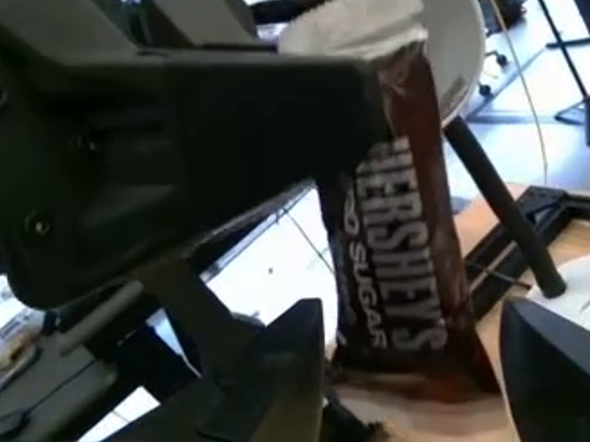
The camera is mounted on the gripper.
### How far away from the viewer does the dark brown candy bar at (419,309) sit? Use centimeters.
Approx. 10.2 cm

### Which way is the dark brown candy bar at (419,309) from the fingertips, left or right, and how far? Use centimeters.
0.1 cm to the left

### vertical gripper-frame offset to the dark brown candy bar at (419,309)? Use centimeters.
0.6 cm up

